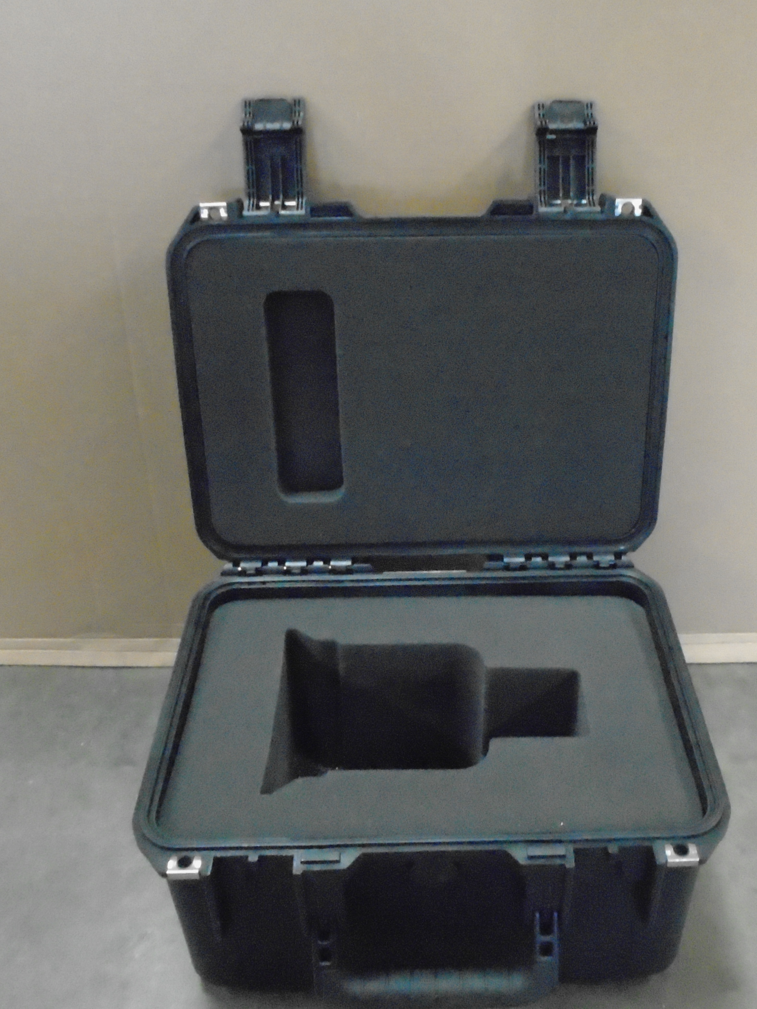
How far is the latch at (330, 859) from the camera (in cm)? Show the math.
Endpoints: (292, 861), (359, 854)
True size ≈ 4.6 cm
Apparent size = √((359 - 292)² + (861 - 854)²) = 67 px
Focal length ≈ 1010 px
Depth = focal length × true size / apparent size = 1010 × 4.6 / 67 = 69.3 cm
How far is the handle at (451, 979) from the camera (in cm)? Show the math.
Endpoints: (320, 995), (559, 941)
True size ≈ 18.3 cm
Apparent size = √((559 - 320)² + (995 - 941)²) = 245 px
Depth = focal length × true size / apparent size = 1010 × 18.3 / 245 = 75.4 cm
